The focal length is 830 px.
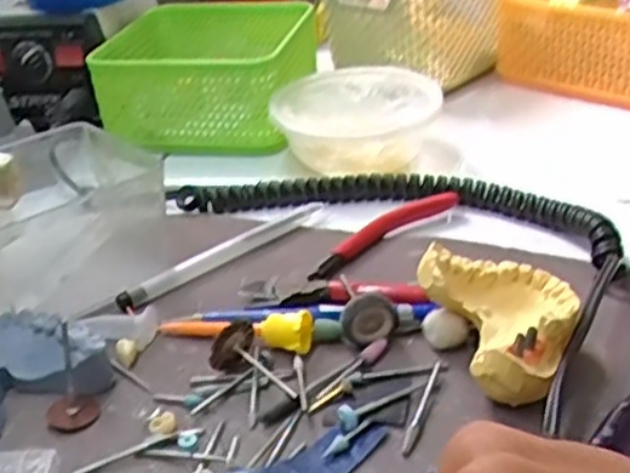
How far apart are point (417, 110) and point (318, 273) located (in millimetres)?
147

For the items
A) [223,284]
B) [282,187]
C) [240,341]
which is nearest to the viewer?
[240,341]

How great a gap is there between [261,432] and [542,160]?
0.43 meters

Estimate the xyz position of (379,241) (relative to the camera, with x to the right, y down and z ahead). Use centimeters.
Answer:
(3.5, 0.3, 44.4)

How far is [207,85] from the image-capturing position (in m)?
0.53

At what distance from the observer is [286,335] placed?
1.173 feet

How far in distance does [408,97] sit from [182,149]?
154 millimetres

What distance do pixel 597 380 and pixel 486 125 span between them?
0.38m

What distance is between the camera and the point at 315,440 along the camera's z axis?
31.9 cm

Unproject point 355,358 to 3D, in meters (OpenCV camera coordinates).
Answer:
(0.017, 0.052, 0.356)

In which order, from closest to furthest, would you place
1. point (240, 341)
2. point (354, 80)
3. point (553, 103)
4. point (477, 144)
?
point (240, 341) → point (354, 80) → point (553, 103) → point (477, 144)

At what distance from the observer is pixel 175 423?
0.33 metres

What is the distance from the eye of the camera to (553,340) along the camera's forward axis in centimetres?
32.0

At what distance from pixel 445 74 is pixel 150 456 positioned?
372 millimetres

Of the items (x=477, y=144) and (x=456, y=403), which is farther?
(x=477, y=144)

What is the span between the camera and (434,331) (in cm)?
35.3

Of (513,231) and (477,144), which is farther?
(477,144)

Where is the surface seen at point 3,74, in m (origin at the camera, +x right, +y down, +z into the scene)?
(-0.219, -0.114, 0.585)

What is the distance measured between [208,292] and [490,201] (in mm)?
164

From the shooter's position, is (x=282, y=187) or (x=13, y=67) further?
(x=13, y=67)

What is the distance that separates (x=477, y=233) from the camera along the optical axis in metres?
0.46

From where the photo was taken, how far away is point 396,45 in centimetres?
58.0

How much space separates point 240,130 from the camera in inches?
21.07
